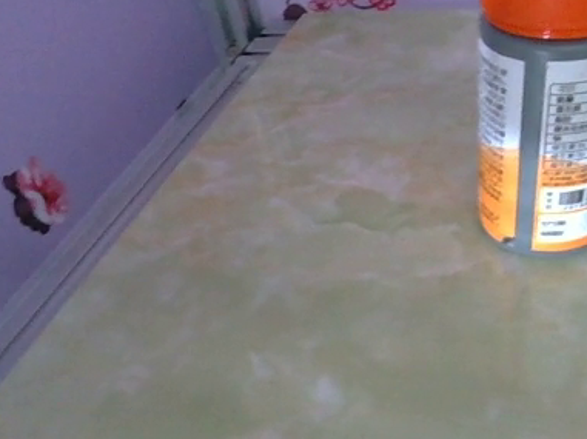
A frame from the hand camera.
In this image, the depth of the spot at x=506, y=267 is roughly 23.1 cm.
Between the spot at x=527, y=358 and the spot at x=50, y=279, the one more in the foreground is the spot at x=527, y=358.
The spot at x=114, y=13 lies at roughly 41.1 cm from the camera.
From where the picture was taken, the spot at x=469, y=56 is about 36.4 cm away.
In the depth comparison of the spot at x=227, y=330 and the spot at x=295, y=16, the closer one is the spot at x=227, y=330.
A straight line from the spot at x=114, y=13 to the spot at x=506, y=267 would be 30.5 cm long.
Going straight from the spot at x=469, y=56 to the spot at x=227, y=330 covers 23.0 cm.
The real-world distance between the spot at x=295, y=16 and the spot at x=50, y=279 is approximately 28.6 cm.
